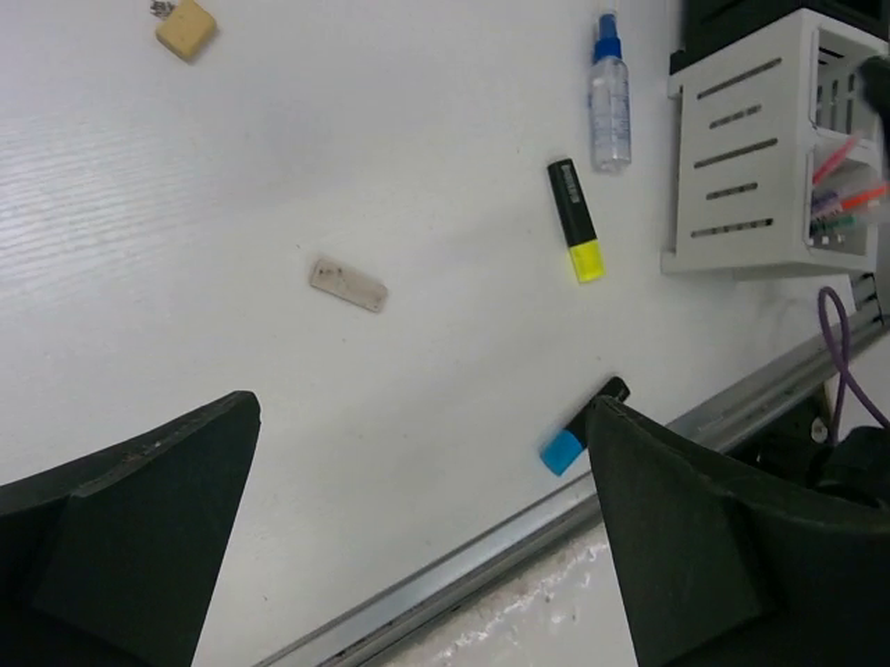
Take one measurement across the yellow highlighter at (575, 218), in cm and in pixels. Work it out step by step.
Physical span ≈ 10.3 cm
Endpoints: (561, 162), (592, 280)
Apparent span = √((592 − 561)² + (280 − 162)²) = 122 px
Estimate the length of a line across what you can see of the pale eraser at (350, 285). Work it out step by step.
Physical span ≈ 5.6 cm
Endpoints: (313, 269), (384, 300)
Apparent span = √((384 − 313)² + (300 − 269)²) = 77 px
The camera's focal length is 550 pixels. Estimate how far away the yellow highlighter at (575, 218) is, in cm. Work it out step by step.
Distance from the camera = focal length × physical span ÷ apparent span = 550 × 10.3 ÷ 122 = 46.4 cm
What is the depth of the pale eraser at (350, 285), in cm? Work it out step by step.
Distance from the camera = focal length × physical span ÷ apparent span = 550 × 5.6 ÷ 77 = 40.0 cm
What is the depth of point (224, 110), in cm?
36.4
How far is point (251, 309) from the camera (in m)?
0.38
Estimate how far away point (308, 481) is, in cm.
39.6
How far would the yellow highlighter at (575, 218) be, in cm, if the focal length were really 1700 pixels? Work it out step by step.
Distance from the camera = focal length × physical span ÷ apparent span = 1700 × 10.3 ÷ 122 = 143.5 cm
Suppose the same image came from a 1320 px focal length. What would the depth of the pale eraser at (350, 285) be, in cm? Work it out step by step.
Distance from the camera = focal length × physical span ÷ apparent span = 1320 × 5.6 ÷ 77 = 96.0 cm
